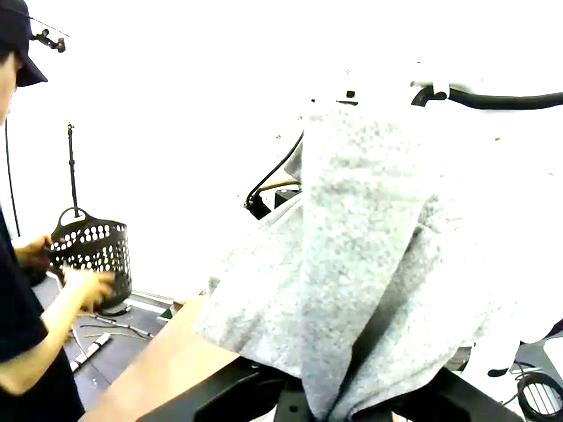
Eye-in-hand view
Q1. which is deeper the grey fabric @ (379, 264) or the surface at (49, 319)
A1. the surface at (49, 319)

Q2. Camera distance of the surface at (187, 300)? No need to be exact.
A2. 36 inches

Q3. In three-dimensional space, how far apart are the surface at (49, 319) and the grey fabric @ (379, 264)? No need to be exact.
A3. 23 inches

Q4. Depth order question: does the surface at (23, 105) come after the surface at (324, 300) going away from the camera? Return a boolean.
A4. true

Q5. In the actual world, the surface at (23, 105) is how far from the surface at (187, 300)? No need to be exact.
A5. 102 inches

